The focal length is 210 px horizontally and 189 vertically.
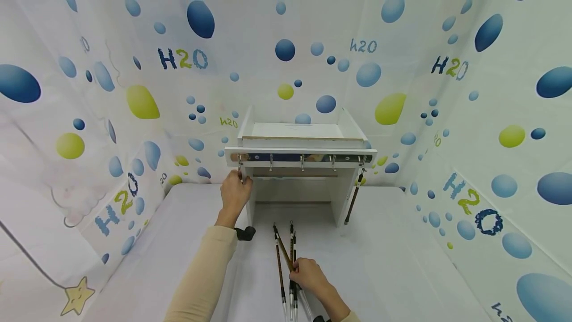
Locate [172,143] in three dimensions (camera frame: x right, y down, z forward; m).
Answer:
(-0.456, -0.072, 0.812)

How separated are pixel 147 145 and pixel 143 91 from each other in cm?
20.3

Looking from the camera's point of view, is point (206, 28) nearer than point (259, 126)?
Yes

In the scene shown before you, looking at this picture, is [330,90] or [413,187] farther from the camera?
[413,187]

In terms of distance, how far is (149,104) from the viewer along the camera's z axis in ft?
2.277

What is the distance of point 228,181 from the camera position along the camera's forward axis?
53.8cm

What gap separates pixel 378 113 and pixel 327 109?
185mm

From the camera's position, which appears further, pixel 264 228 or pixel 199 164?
pixel 199 164

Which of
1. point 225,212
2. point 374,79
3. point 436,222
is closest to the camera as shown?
point 225,212

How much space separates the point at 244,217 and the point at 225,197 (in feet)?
0.831

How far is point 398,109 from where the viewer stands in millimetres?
757

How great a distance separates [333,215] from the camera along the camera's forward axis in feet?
2.625

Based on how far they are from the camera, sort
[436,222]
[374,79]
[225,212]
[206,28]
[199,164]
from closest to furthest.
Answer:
[225,212] → [206,28] → [374,79] → [436,222] → [199,164]

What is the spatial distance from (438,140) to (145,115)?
0.990 meters

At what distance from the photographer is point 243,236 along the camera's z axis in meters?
0.506

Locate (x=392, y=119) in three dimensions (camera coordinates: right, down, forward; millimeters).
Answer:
(370, -165, 788)

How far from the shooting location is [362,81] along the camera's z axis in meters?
0.678

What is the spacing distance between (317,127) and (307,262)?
47.8 centimetres

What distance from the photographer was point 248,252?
0.665 metres

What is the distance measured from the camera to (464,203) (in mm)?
622

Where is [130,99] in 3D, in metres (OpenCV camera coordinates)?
(-0.509, -0.211, 0.673)

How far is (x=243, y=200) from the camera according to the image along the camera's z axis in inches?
20.46

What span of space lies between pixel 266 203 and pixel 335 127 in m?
0.412
